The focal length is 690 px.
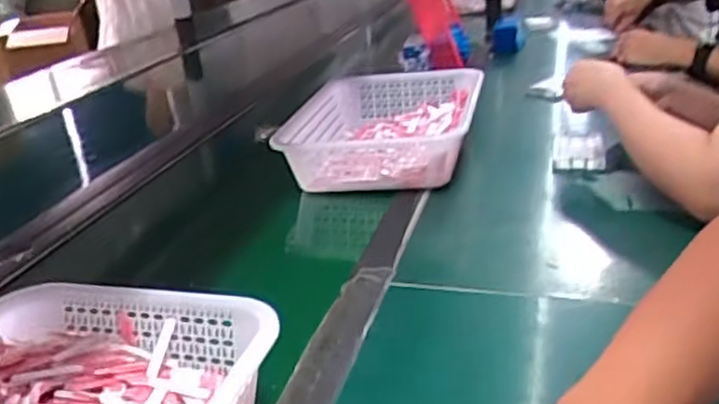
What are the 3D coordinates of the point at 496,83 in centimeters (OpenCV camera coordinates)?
(29.5, -25.5, 149.0)

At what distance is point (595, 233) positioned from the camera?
0.804 m

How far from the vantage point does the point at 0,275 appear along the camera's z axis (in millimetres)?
798

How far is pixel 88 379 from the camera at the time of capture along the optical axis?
0.525 metres

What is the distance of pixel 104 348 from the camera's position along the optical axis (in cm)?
56.5

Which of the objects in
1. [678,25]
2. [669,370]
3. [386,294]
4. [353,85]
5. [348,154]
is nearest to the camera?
[669,370]

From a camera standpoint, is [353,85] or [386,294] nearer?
[386,294]

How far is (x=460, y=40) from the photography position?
1.640m

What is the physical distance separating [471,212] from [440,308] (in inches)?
30.91

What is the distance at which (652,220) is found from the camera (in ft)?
2.628

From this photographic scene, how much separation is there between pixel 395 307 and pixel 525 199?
884 millimetres

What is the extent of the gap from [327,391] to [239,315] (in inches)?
3.74

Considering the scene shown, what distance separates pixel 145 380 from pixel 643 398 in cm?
36.3

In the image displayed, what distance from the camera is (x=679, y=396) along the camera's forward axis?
1.402 ft

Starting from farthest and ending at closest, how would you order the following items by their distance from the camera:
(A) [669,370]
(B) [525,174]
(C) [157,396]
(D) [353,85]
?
(B) [525,174] → (D) [353,85] → (C) [157,396] → (A) [669,370]

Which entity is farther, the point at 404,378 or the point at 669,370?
the point at 404,378

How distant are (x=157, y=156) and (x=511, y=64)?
84.8 cm

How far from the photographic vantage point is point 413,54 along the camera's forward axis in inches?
61.46

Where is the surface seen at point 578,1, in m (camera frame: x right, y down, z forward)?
(0.728, -0.667, 2.316)

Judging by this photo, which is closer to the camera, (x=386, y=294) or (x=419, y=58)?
(x=386, y=294)

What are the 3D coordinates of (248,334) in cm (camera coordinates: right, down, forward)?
(-8.6, 10.3, 52.7)

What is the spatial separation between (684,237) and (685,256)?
0.289m

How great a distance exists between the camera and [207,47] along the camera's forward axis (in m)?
2.285
